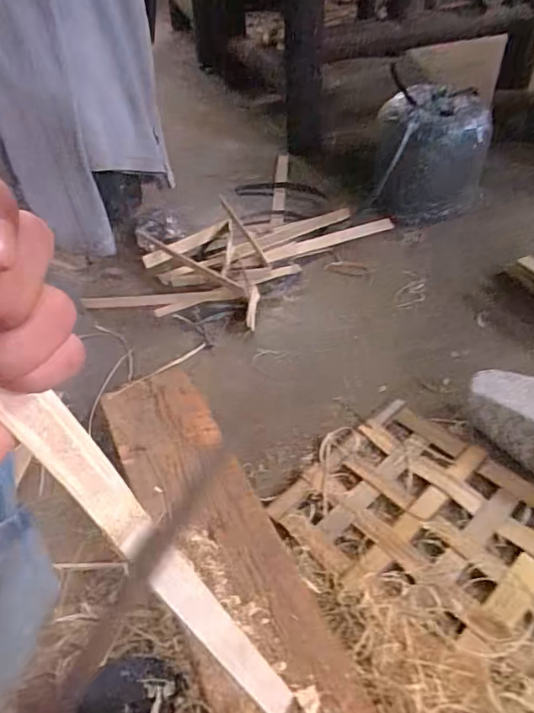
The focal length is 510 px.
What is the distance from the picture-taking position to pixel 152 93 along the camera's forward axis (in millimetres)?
702

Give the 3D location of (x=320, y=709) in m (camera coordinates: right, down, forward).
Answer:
(0.040, 0.267, 0.386)

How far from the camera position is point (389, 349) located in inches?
28.14

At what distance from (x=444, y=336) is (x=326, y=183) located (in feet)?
1.435

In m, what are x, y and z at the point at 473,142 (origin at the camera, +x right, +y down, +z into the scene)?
(0.331, -0.343, 0.816)

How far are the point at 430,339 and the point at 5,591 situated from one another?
1.916 feet

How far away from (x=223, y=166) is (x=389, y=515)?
102.7 centimetres

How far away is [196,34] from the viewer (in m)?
1.841

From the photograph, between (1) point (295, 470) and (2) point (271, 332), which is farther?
(2) point (271, 332)

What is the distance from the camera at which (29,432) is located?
207mm

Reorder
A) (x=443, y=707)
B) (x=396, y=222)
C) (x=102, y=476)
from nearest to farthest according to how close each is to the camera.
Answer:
(x=102, y=476), (x=443, y=707), (x=396, y=222)

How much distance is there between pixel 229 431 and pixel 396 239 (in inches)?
19.06

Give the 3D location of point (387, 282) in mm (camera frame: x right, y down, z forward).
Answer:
(192, -117, 809)

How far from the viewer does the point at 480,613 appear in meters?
0.459

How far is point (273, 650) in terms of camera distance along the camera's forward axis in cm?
42.0

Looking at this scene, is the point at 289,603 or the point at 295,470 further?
the point at 295,470

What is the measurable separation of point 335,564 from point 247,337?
0.357 m

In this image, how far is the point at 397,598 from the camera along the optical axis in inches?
18.43

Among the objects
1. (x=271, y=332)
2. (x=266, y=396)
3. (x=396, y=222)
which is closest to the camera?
(x=266, y=396)

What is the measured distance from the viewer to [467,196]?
885 mm

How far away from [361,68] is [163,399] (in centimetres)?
117.8

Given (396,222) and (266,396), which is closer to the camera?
(266,396)

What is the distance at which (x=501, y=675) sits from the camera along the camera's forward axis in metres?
0.410
